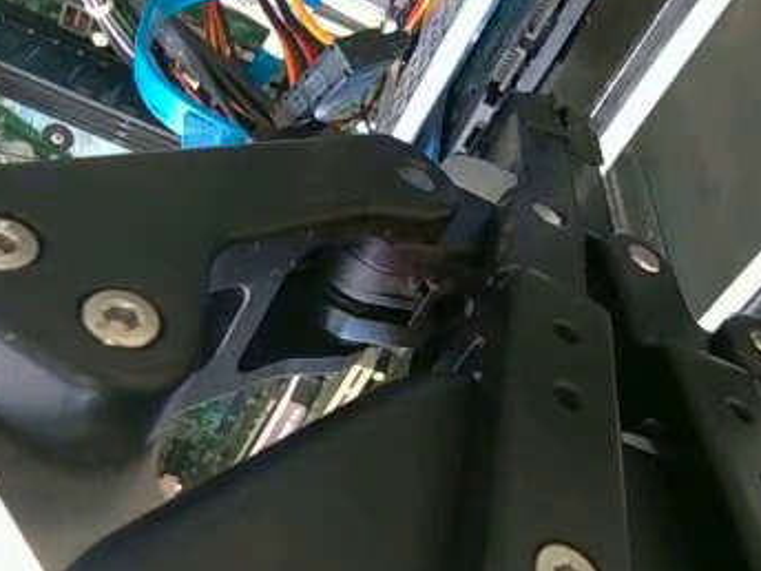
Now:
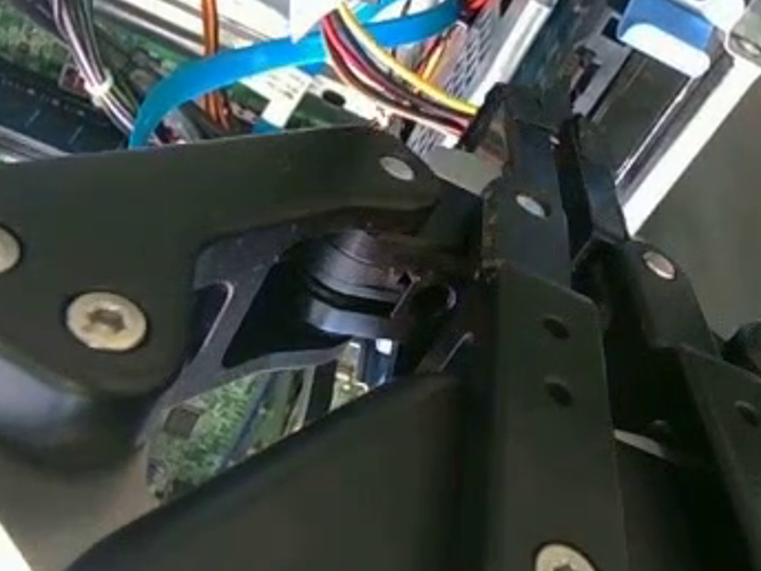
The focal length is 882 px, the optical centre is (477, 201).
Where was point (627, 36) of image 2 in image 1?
out of view
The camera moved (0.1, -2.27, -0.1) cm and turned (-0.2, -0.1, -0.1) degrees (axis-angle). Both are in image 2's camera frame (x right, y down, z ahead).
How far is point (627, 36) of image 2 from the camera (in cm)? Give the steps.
Match in image 1: out of view, so can't triangulate
Depth ~ 15.3 cm
